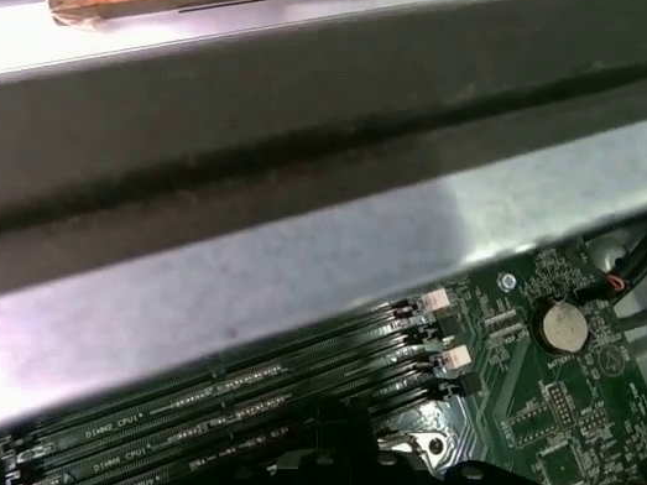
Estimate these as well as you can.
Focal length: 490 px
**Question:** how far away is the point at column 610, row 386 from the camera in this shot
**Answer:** 199 mm

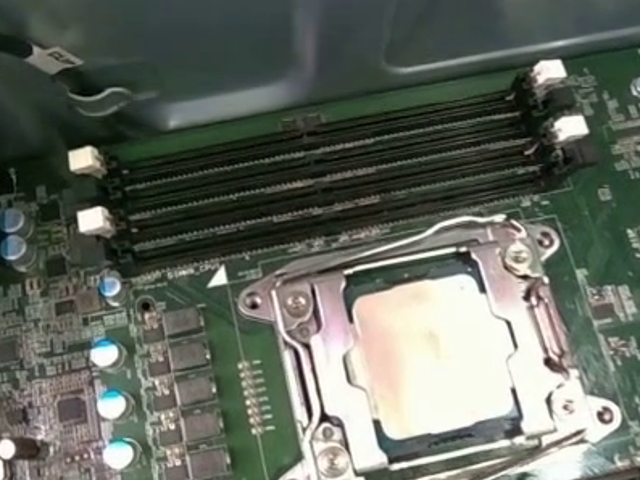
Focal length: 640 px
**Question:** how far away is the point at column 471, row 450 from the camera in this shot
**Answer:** 176 mm

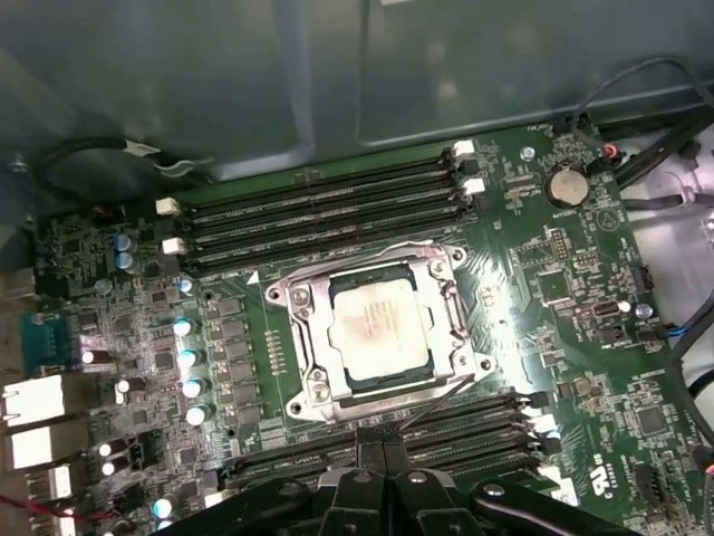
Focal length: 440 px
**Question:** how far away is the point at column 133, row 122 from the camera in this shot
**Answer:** 171 mm

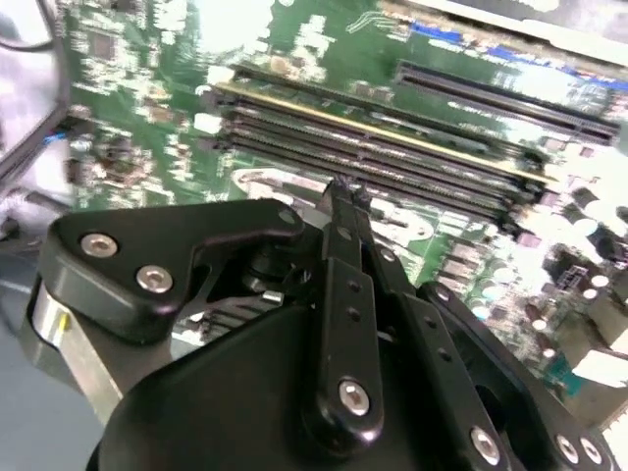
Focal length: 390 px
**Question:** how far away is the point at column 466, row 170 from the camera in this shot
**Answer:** 174 mm

